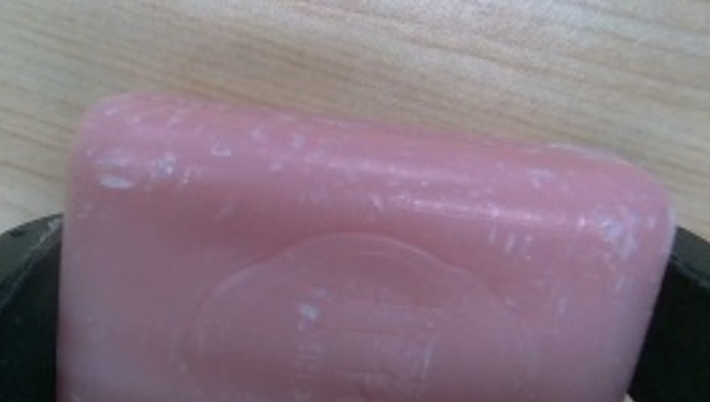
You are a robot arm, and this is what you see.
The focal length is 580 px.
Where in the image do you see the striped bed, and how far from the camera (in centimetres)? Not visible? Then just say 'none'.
none
How far back from the lens is the pink soap at (360, 304)? I need it in centimetres. Tell me briefly. Not visible? Then just say 'none'.
6.6 cm from the camera.
